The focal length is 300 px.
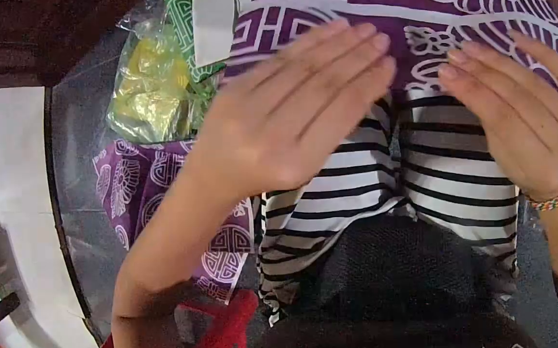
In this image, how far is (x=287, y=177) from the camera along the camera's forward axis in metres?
0.15

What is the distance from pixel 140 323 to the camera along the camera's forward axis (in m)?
0.23

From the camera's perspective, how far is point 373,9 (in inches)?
7.26

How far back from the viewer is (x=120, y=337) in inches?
9.00

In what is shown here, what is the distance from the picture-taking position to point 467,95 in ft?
0.46

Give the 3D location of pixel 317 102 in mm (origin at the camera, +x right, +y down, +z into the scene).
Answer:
(18, -36, 145)

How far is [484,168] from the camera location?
214 mm

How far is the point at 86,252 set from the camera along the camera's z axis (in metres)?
1.01

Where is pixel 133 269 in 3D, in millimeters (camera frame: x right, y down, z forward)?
(-136, 78, 236)

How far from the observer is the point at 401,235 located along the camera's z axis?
29.9 cm

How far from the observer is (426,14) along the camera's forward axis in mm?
177
